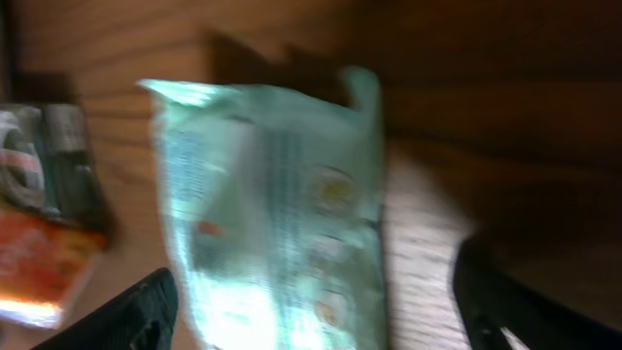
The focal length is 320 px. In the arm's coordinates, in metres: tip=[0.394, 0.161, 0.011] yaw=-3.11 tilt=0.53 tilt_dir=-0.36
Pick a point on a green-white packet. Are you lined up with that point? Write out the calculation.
Green-white packet: at (270, 152)
Going straight down, the gripper lands at: (313, 283)
Gap right in the image ≈ -0.014 m
Gap up in the image ≈ 0.040 m
Image right, in the arm's axes = (cos(yaw), sin(yaw)) = (cos(-3.11), sin(-3.11)) = (-1.000, -0.032)
Image up, in the arm's axes = (-sin(yaw), cos(yaw)) = (0.032, -1.000)
Move = gap right × image right + gap up × image up = -0.014 × (-1.000, -0.032) + 0.040 × (0.032, -1.000) = (0.015, -0.040) m
Target = tip + move = (0.394, 0.161) + (0.015, -0.040) = (0.409, 0.121) m
Distance to move = √(0.015² + (-0.040)²) = 0.043 m
Lined up (within 0.02 m)? 0.043 ≥ 0.02, so no
